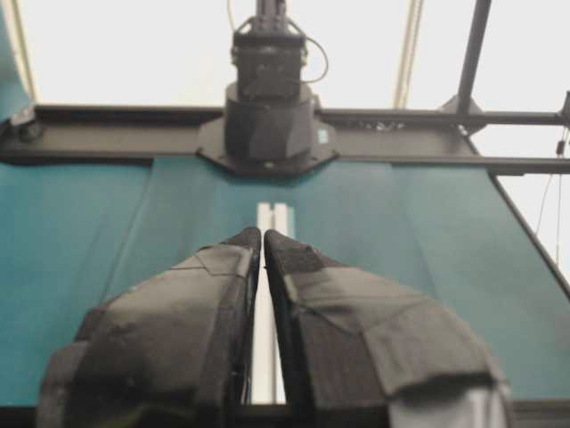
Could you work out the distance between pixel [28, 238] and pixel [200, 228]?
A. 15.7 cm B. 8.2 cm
A. 15.7 cm
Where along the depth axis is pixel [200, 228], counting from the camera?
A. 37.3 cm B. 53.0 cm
B. 53.0 cm
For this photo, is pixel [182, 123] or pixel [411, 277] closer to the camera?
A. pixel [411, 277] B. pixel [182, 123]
A. pixel [411, 277]
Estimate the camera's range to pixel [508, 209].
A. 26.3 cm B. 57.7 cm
B. 57.7 cm
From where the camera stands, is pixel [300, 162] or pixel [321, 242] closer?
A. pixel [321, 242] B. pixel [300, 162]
A. pixel [321, 242]
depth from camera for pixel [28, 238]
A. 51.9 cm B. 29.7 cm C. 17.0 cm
A. 51.9 cm
